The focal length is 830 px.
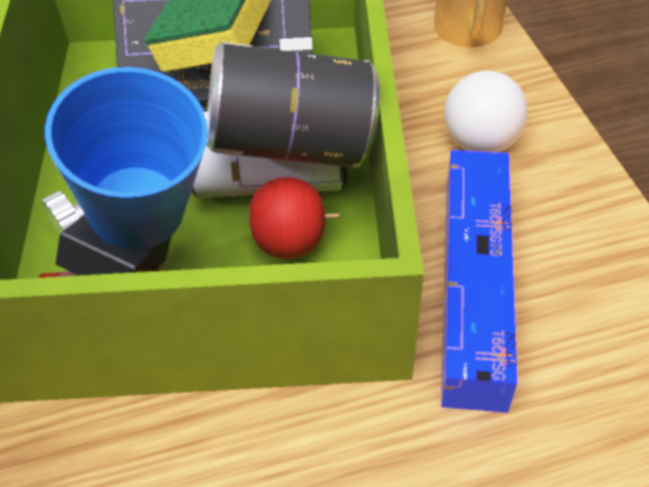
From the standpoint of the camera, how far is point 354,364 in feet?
1.785

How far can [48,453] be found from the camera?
0.537 m

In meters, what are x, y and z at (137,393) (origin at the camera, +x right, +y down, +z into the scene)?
(-0.127, 0.102, 0.560)

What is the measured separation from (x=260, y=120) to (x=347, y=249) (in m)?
0.139

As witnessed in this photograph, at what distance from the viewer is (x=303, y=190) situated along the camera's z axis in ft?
1.953

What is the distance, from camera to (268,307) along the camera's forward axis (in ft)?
1.605

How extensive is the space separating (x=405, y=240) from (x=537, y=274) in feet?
0.567

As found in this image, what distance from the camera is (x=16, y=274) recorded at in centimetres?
62.6

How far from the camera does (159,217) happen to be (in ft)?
1.621

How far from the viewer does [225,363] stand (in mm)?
535

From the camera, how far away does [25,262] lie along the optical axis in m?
0.635

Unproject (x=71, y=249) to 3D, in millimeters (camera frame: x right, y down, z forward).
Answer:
(-162, 4, 531)

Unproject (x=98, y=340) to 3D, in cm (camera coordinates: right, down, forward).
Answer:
(-13.9, 6.0, 50.8)

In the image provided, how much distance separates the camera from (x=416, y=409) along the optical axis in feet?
1.804
